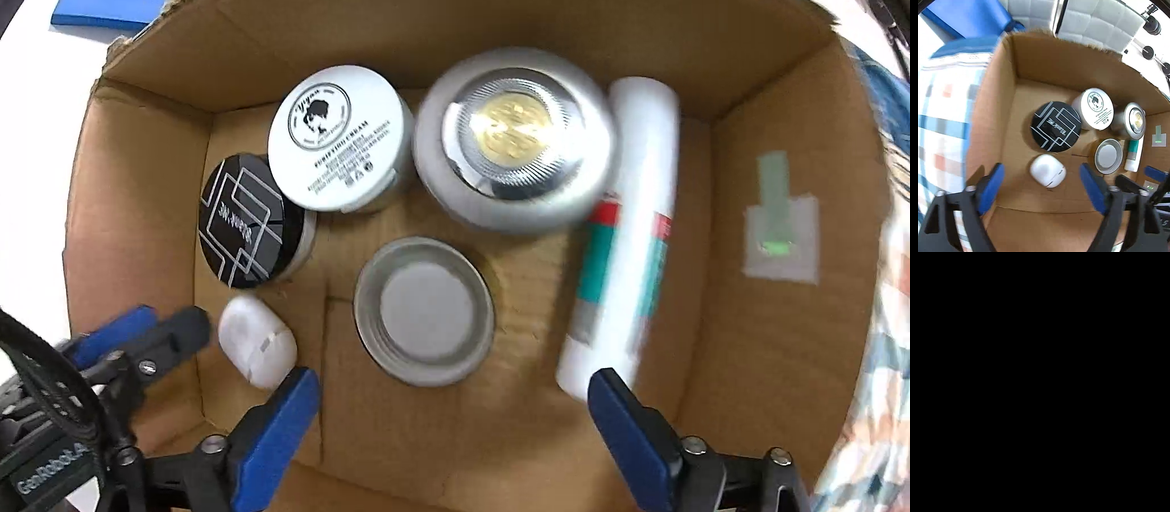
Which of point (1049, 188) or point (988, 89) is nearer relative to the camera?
point (988, 89)

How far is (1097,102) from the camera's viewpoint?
164 millimetres

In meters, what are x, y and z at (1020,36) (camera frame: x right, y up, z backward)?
(-0.024, 0.094, -0.096)

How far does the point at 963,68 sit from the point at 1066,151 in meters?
0.259

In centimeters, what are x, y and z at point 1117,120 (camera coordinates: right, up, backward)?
(12.5, 1.2, -17.6)

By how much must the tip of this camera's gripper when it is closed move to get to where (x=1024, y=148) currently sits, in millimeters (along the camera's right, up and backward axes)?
(-27, 6, -54)

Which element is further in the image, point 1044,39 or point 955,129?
point 955,129

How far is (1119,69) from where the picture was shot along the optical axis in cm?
11.8

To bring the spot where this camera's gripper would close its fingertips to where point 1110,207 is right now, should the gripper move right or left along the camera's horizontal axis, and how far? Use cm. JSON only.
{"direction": "right", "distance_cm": 4.4}

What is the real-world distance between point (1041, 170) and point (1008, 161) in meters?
0.056

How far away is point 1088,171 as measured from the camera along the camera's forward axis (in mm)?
93

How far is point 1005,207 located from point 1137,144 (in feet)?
0.916

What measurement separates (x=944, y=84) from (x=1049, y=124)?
23.6 cm

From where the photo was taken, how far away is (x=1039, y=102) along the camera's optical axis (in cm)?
19.2

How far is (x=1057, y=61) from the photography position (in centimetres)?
13.6

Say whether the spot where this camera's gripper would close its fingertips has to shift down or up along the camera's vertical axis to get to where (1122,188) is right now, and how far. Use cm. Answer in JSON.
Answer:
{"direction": "down", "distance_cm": 2.4}

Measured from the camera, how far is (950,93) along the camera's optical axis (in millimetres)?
175

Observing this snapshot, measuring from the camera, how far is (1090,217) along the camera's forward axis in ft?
0.550

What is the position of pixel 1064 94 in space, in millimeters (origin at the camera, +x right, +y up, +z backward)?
(36, 55, -199)

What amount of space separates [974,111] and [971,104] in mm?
127

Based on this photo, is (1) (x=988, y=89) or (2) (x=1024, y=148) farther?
(2) (x=1024, y=148)

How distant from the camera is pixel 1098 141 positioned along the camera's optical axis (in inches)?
7.81

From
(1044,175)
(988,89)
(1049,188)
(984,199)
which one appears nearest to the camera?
(984,199)

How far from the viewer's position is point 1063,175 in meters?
0.166

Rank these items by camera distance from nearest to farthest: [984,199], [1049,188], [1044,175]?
[984,199]
[1044,175]
[1049,188]

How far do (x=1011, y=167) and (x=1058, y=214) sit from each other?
0.126 m

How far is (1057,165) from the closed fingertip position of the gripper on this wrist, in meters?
0.048
